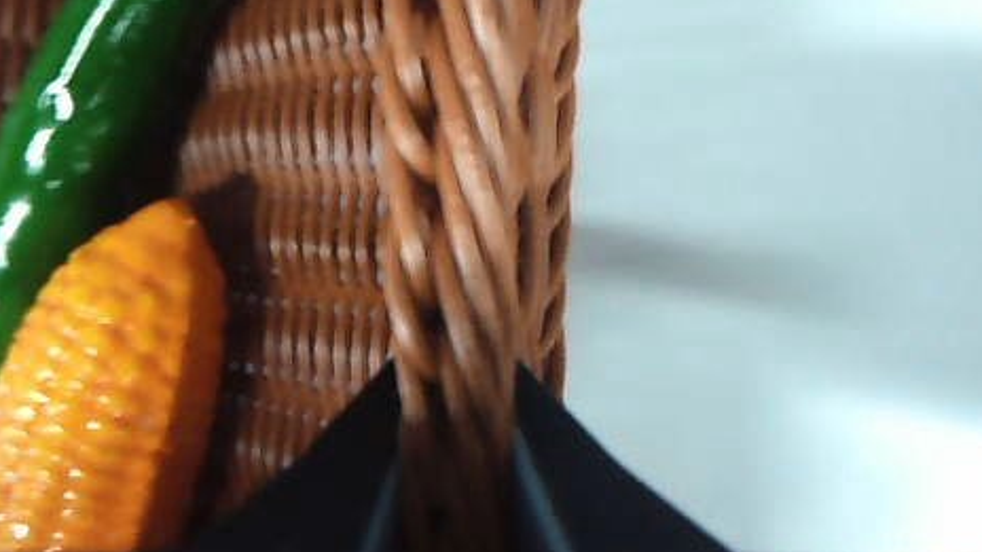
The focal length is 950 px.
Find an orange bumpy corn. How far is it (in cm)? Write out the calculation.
Location: (87, 409)
Edges: (4, 366), (208, 434)
Span in the image = sqrt((208 - 4)^2 + (434 - 366)^2) = 215 px
Physical span: about 4.1 cm
Distance = focal length * physical span / span in the image = 950 * 4.1 / 215 = 18.1 cm
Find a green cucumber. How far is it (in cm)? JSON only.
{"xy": [121, 111], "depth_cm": 20.6}
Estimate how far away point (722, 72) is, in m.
0.220
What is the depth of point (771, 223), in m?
0.211
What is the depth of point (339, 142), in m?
0.195
